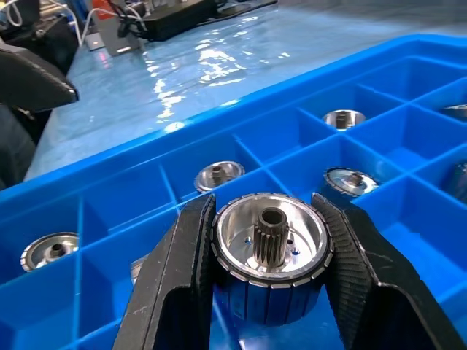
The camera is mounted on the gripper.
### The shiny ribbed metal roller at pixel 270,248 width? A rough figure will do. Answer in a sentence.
I'd say 0.03 m.

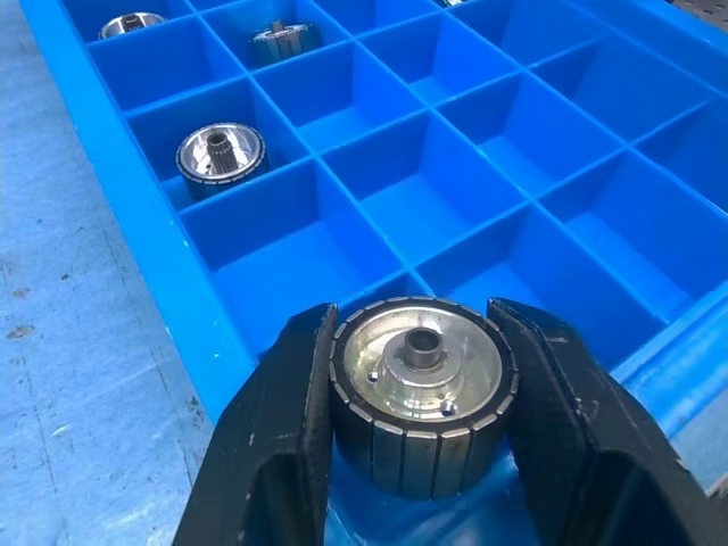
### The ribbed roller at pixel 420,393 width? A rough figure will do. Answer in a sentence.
I'd say 0.03 m.

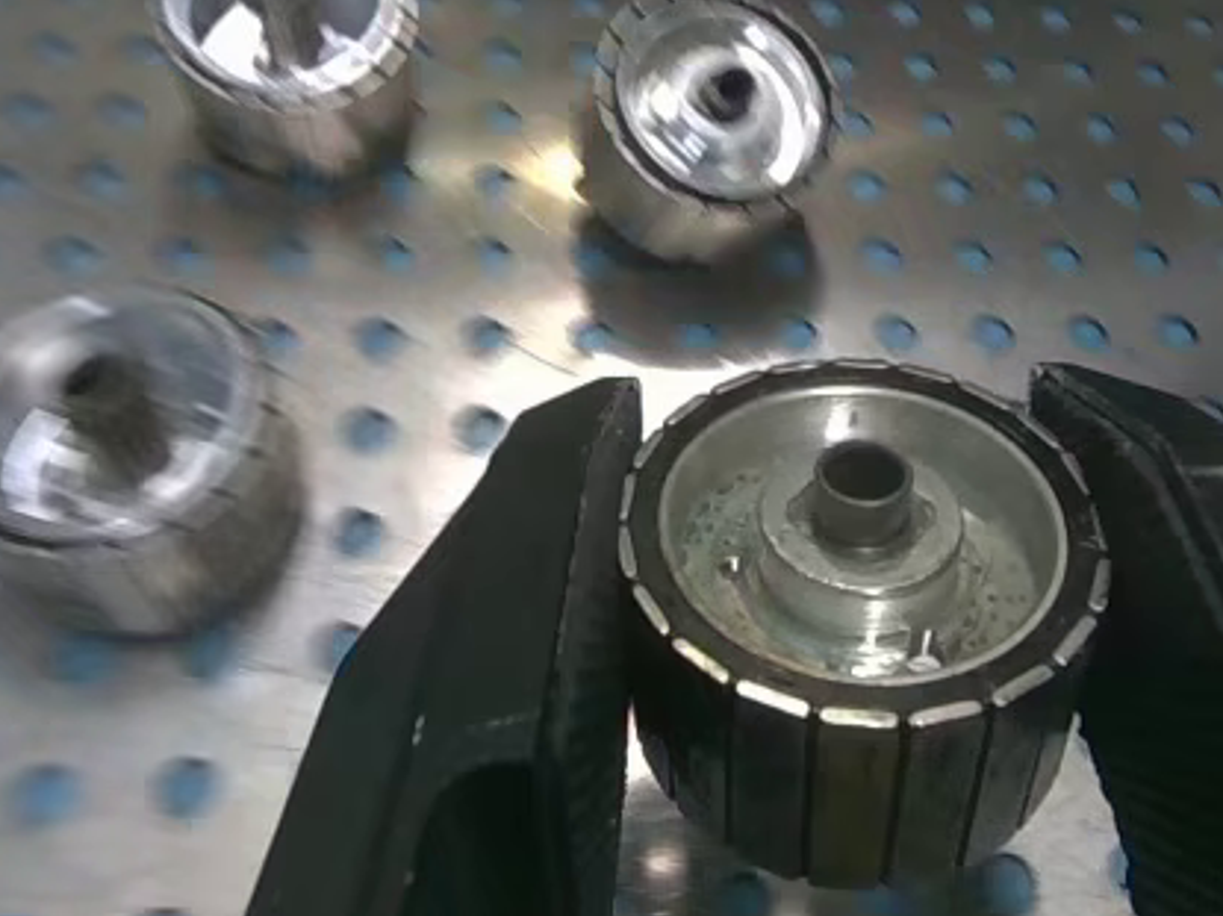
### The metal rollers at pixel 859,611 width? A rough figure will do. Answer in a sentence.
I'd say 0.03 m.

